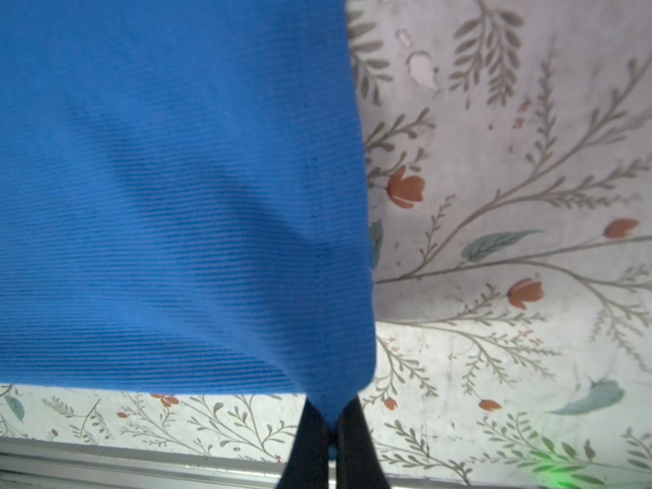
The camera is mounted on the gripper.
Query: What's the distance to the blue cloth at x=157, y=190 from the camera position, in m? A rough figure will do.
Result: 0.09
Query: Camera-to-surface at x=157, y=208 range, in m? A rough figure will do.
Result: 0.09
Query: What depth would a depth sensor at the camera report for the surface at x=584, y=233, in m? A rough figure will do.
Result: 0.08
